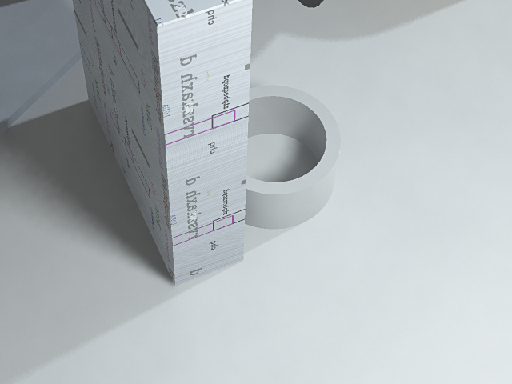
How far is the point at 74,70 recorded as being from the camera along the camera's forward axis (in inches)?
36.19

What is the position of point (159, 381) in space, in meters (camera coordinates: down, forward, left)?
(0.128, 0.779, 0.065)

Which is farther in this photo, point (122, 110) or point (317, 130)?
point (317, 130)

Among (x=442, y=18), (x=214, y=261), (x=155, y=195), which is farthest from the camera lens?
(x=442, y=18)

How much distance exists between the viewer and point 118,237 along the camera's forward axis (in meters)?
0.84

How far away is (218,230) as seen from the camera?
2.556 ft

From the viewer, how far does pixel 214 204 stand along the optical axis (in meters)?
0.75

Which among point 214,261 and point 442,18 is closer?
point 214,261

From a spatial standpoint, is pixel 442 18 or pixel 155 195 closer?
pixel 155 195

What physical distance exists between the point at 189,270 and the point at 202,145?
0.15 m

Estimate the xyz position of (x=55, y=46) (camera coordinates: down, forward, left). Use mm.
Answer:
(-117, 920, 160)

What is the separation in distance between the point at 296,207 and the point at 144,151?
13.5 centimetres

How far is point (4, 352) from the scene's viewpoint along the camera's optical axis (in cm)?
78.8

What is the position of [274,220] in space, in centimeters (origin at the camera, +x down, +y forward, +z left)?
(2.1, 83.5, -1.3)

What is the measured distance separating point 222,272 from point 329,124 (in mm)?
133

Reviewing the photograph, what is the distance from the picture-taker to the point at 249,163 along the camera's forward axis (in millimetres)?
876

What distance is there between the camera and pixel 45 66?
2.979 ft

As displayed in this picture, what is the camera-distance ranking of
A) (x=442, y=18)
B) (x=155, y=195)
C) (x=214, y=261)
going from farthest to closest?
1. (x=442, y=18)
2. (x=214, y=261)
3. (x=155, y=195)

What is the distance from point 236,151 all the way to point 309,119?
16.1 cm

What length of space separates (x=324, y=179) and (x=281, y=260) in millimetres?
67

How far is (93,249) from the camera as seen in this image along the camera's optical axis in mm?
833

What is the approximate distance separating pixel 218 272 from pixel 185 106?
209 millimetres

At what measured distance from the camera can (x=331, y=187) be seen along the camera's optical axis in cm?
85.0
